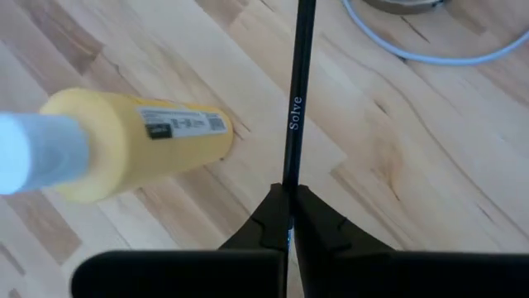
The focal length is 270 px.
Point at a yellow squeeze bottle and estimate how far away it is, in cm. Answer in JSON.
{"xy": [105, 141], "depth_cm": 10.6}
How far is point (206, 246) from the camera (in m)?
0.255
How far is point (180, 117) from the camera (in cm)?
15.3
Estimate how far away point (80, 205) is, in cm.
28.4
